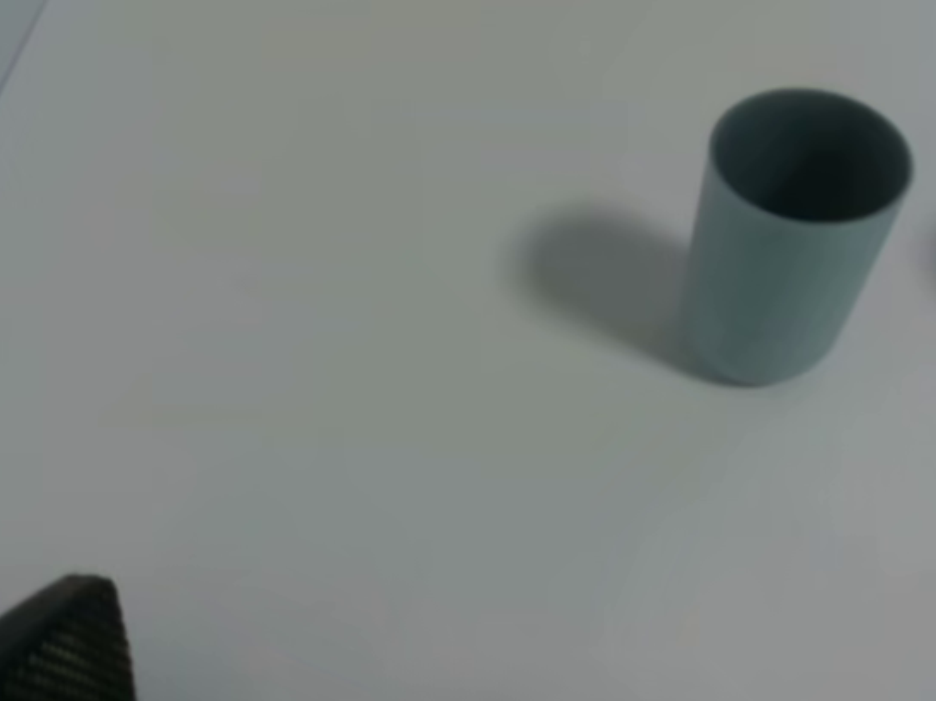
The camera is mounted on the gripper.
In the real world, how wide is the teal cup at (798, 228)? (Unit: millimeters) Answer: About 63 millimeters.
From the image, estimate how long the teal cup at (798, 228) really is. (Unit: millimeters) Answer: About 113 millimeters.
